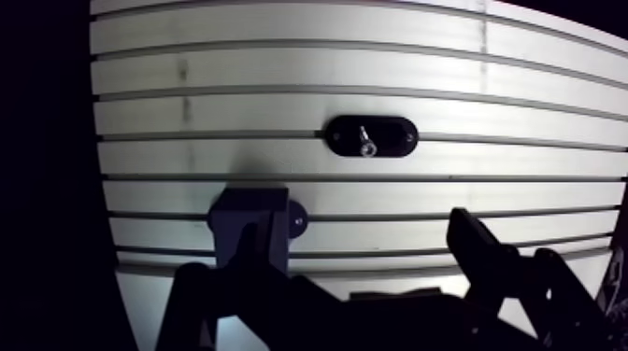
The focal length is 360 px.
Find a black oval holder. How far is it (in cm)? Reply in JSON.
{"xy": [397, 136], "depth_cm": 38.2}
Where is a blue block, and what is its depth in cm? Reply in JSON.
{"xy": [239, 204], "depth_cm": 36.0}
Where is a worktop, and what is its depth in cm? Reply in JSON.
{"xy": [523, 112], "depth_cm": 38.6}
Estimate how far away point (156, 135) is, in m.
0.397
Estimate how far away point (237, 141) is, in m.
0.396
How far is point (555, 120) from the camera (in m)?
0.388
